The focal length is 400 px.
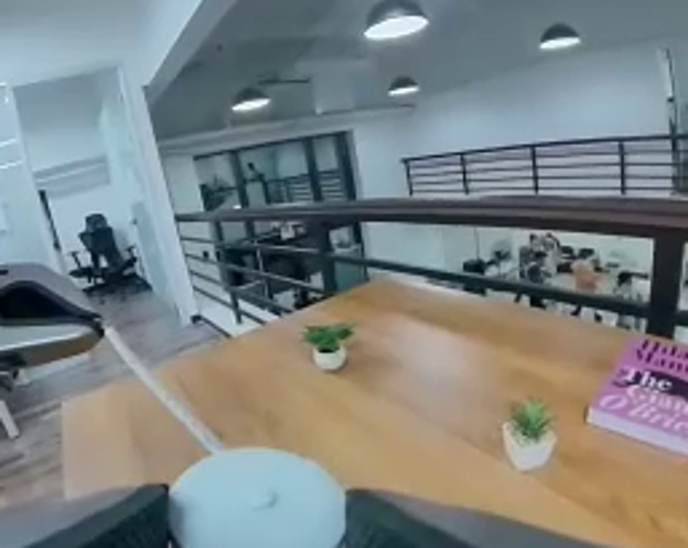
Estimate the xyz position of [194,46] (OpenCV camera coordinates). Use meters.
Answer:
(-0.926, -1.506, 2.331)

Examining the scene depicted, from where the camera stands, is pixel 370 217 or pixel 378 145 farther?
pixel 378 145

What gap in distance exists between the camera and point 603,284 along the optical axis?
199.14 inches

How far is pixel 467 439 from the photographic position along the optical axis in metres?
0.55

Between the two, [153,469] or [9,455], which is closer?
[153,469]

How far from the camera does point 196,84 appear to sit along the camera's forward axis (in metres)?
5.00

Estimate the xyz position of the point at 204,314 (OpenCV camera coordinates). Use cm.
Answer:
(-118.8, 34.7, 331.8)

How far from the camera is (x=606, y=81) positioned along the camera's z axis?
5024 mm

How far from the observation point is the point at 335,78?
5842 millimetres

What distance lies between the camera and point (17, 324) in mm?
238

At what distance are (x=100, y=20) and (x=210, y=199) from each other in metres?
3.57

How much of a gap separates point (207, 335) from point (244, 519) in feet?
10.79

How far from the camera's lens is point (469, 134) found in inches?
264.10

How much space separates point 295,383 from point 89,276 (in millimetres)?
5242

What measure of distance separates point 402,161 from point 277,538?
26.603 feet

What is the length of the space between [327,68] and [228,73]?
1.50m

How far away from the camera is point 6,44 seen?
213.7 cm

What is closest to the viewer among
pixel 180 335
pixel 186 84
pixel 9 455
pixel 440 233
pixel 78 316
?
pixel 78 316

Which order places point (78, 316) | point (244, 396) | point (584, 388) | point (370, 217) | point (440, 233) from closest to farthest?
point (78, 316)
point (584, 388)
point (244, 396)
point (370, 217)
point (440, 233)

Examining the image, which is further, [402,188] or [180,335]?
[402,188]

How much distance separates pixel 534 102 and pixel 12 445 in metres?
7.31

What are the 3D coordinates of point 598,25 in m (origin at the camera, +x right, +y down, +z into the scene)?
(3.426, -3.214, 4.618)

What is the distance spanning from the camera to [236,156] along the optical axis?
609.2 cm
